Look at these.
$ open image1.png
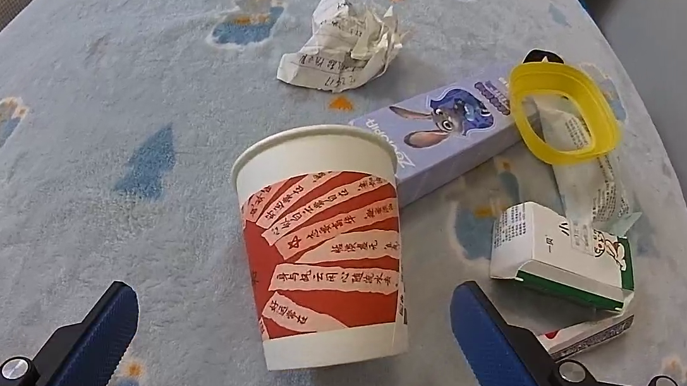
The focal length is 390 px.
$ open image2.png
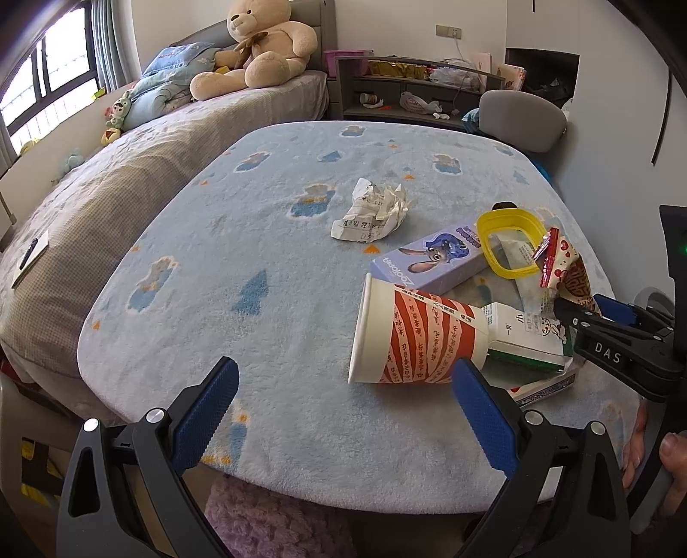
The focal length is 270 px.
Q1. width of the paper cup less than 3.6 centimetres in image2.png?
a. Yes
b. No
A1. b.

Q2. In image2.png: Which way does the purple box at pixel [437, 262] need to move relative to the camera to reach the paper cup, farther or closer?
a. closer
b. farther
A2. a.

